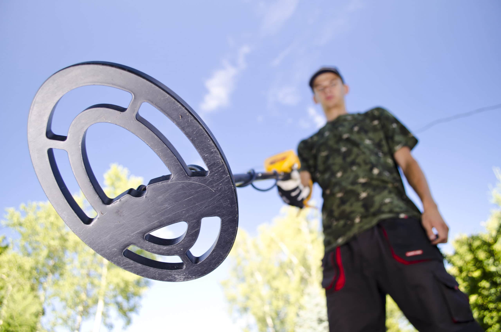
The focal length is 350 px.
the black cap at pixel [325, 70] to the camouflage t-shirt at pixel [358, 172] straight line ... 0.68 m
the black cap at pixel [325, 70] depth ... 1.90 m
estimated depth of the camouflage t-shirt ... 1.50 m
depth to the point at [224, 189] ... 0.84 m
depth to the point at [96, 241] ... 0.85 m
